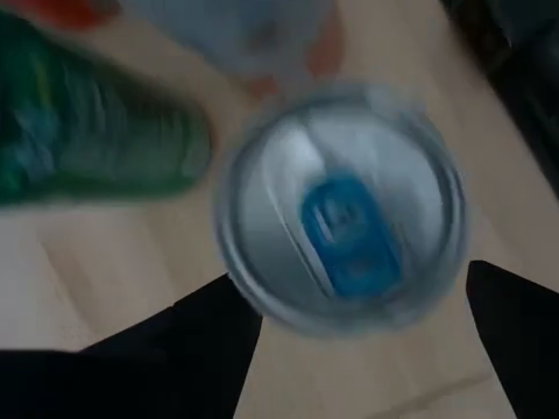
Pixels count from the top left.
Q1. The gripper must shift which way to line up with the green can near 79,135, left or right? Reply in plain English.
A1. With respect to the fingers, the green can near 79,135 is located on the left.

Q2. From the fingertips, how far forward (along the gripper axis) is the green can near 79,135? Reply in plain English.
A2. The forward offset of the green can near 79,135 from the gripper's fingertips along the gripper's axis is 20 mm.

